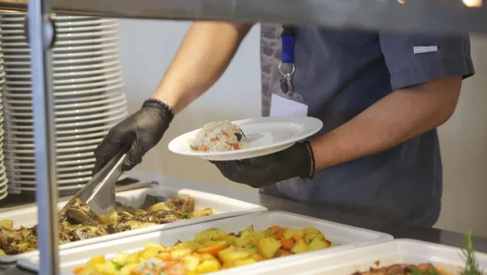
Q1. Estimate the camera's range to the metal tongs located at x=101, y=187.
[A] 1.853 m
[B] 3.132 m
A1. [A]

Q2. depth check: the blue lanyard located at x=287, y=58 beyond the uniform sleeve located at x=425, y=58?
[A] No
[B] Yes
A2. [B]

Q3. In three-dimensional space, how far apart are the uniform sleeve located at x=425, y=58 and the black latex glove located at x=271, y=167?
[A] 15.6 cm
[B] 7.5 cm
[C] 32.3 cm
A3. [C]

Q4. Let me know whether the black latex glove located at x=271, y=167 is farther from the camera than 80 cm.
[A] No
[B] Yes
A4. [B]

